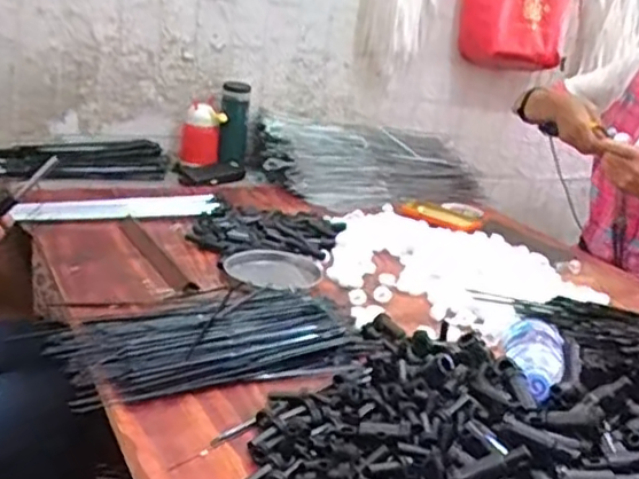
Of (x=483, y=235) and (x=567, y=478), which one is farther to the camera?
(x=483, y=235)

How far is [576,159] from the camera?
1941 millimetres

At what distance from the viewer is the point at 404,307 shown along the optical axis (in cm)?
95.3

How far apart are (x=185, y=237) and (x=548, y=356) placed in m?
0.585

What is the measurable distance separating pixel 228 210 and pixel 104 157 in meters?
0.373

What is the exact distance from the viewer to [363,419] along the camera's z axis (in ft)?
2.124

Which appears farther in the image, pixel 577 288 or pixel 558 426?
pixel 577 288

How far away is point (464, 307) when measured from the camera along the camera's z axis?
3.095ft

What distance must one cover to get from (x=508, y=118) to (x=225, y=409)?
1374mm

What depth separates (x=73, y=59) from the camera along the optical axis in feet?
4.570

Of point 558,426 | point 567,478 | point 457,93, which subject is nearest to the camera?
point 567,478

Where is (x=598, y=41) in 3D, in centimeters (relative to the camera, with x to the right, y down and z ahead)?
(69.8, -49.6, 180.9)

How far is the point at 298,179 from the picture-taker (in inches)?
54.52

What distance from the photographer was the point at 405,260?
110.9cm

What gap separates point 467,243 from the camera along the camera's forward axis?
118.2 cm

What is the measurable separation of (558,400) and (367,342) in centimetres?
22.5

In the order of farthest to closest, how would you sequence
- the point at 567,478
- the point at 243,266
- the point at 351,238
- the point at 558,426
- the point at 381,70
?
the point at 381,70
the point at 351,238
the point at 243,266
the point at 558,426
the point at 567,478

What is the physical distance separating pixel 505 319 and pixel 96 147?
90.3 centimetres

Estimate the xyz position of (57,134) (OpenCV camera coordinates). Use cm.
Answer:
(-51.6, -20.7, 143.1)

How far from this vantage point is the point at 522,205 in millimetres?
1964

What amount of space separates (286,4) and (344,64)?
0.628ft

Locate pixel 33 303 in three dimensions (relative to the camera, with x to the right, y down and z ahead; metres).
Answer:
(-0.528, 0.118, 1.343)

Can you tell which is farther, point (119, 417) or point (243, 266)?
point (243, 266)
